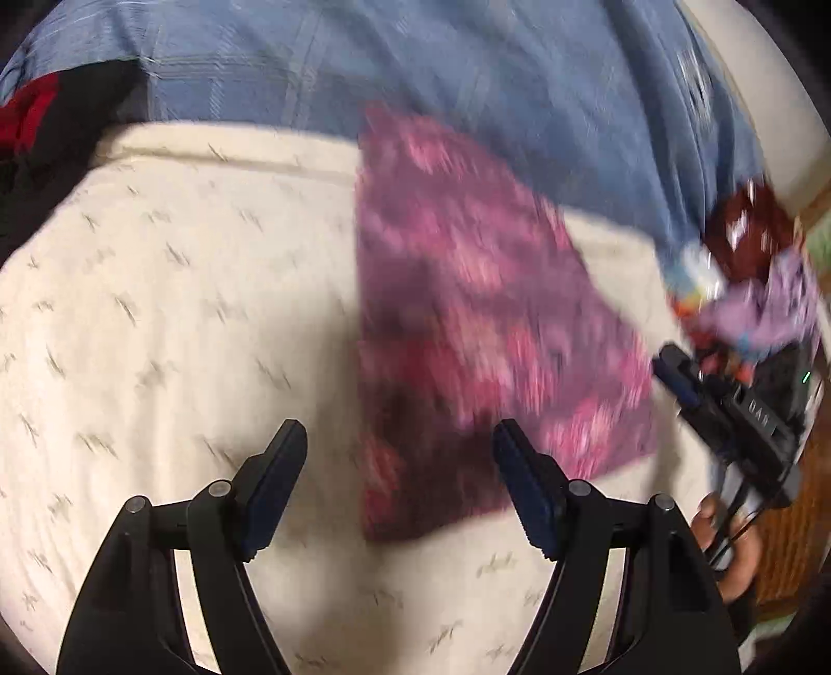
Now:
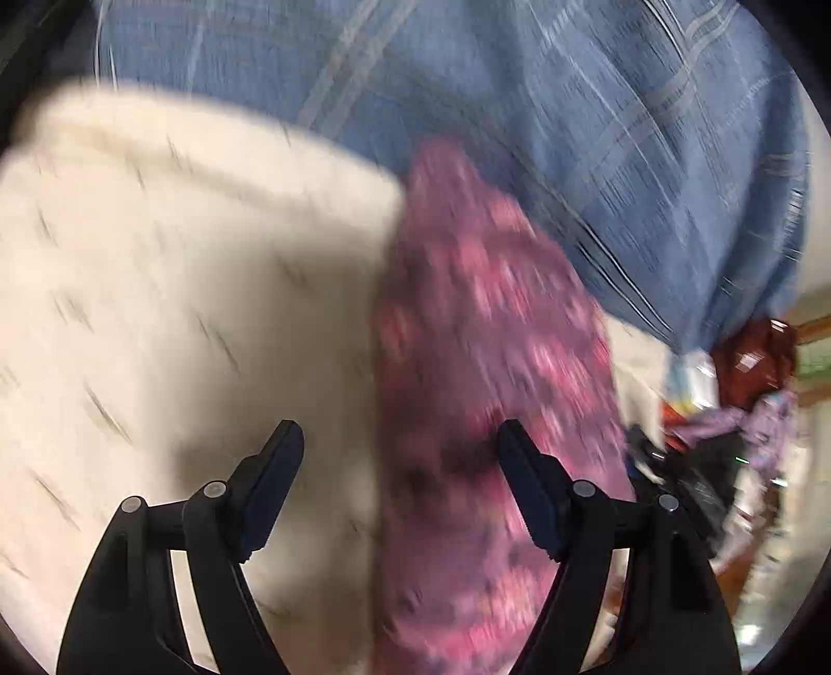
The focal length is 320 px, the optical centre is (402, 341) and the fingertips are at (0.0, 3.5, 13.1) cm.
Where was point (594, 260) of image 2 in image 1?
[514, 157]
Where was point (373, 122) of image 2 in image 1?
[324, 111]
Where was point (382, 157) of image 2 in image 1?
[335, 129]
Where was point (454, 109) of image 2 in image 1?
[366, 88]
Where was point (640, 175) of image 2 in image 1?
[511, 85]
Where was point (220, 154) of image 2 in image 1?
[240, 148]
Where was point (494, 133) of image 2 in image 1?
[394, 94]
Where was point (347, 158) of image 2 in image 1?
[316, 137]
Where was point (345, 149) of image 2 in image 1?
[313, 132]
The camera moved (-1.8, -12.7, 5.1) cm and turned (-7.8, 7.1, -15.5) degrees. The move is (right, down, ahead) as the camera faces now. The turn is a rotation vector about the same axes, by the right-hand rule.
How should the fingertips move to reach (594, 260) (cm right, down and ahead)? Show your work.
Match in image 1: (514, 157)
Lens distortion: too large to triangulate
Estimated depth ≈ 21.8 cm
Right of the camera ≈ 15.4 cm
Down from the camera ≈ -6.5 cm
From the fingertips = (right, down, depth) − fingertips = (15.4, -6.5, 21.8) − (0.0, 3.5, 13.1) = (15.4, -10.0, 8.7) cm
Between the fingers? no
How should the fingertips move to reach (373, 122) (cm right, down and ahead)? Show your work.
Match in image 1: (324, 111)
Lens distortion: too large to triangulate
Estimated depth ≈ 12.1 cm
Right of the camera ≈ -1.3 cm
Down from the camera ≈ -10.0 cm
From the fingertips = (right, down, depth) − fingertips = (-1.3, -10.0, 12.1) − (0.0, 3.5, 13.1) = (-1.3, -13.5, -1.0) cm
Between the fingers? no
